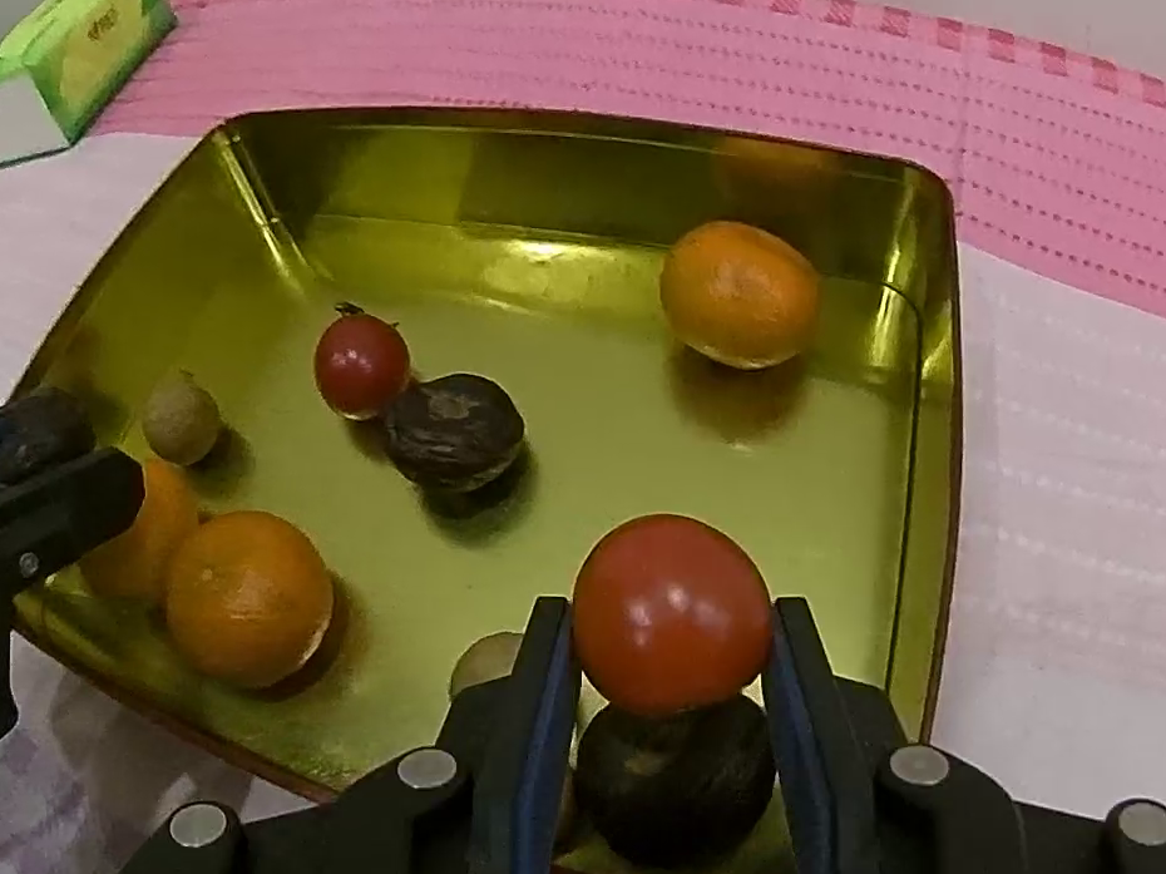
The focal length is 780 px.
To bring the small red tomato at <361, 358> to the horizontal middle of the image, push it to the right.
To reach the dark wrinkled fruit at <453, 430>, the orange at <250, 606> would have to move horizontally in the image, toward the right.
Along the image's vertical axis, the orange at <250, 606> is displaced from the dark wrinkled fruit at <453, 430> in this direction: down.
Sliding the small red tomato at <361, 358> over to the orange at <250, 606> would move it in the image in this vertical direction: down.
